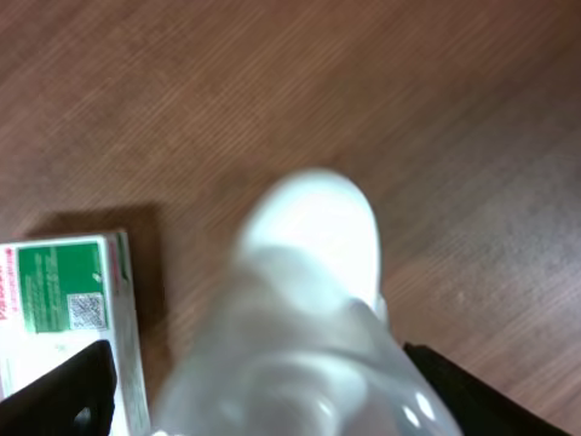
Depth-wise, of the spot at 501,343 and the spot at 36,409, the nearer is the spot at 36,409.
The vector from the spot at 501,343 to the spot at 36,409 has a length of 7.2 in.
The distance between the camera and the spot at 167,208 comes out to 6.7 in.
The picture puts the spot at 529,217 at a depth of 6.9 in.
